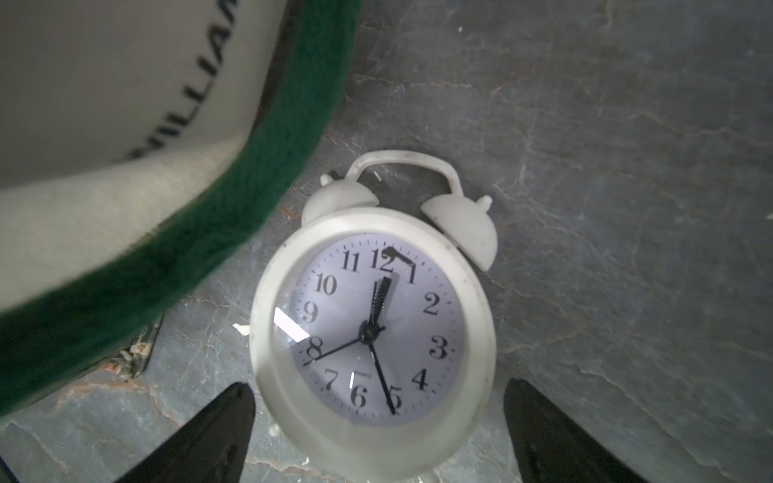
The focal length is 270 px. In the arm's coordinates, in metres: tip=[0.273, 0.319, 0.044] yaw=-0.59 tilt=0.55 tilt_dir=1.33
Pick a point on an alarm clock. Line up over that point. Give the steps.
Alarm clock: at (374, 343)
Going straight down, the gripper lands at: (380, 393)
Offset right in the image ≈ -0.003 m
Offset up in the image ≈ 0.016 m
Image right, in the arm's axes = (cos(yaw), sin(yaw)) = (cos(-0.59), sin(-0.59)) = (0.831, -0.556)
Image up, in the arm's axes = (-sin(yaw), cos(yaw)) = (0.556, 0.831)
Move = offset right × image right + offset up × image up = -0.003 × (0.831, -0.556) + 0.016 × (0.556, 0.831) = (0.006, 0.015) m
New position = tip + move = (0.273, 0.319) + (0.006, 0.015) = (0.279, 0.334) m
Length of the move = √(0.006² + 0.015²) = 0.016 m
Lined up to begin with (within 0.02 m)? 0.016 < 0.02, so yes
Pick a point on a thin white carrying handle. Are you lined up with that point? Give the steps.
Thin white carrying handle: at (390, 156)
Going straight down, the gripper lands at: (380, 393)
Offset right in the image ≈ -0.002 m
Offset up in the image ≈ 0.089 m
Image right, in the arm's axes = (cos(yaw), sin(yaw)) = (cos(-0.59), sin(-0.59)) = (0.831, -0.556)
Image up, in the arm's axes = (-sin(yaw), cos(yaw)) = (0.556, 0.831)
Move = offset right × image right + offset up × image up = -0.002 × (0.831, -0.556) + 0.089 × (0.556, 0.831) = (0.048, 0.075) m
New position = tip + move = (0.273, 0.319) + (0.048, 0.075) = (0.321, 0.394) m
Length of the move = √(0.048² + 0.075²) = 0.089 m
Lined up (within 0.02 m)? 0.089 ≥ 0.02, so no
